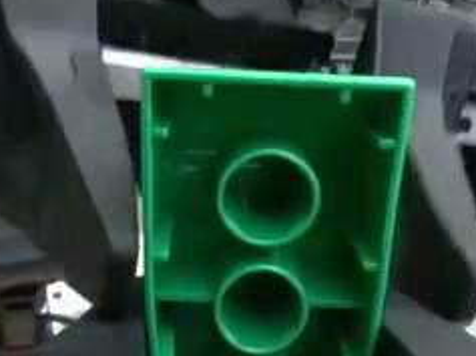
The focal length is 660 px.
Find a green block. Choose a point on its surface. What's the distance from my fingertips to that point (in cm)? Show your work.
Where the fingertips would meet: at (260, 304), depth ≈ 10.9 cm
Green block: at (276, 147), depth ≈ 7.8 cm
Ahead = object depth - fingertip depth = 7.8 - 10.9 = -3.1 cm
Right of the fingertips ≈ -0.1 cm
Down from the fingertips ≈ -2.4 cm
Distance = √(ahead² + right² + down²) = √((-3.1)² + (-0.1)² + (-2.4)²) = 3.9 cm
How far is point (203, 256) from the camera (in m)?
0.093
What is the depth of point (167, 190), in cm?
9.0
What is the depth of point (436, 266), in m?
0.101
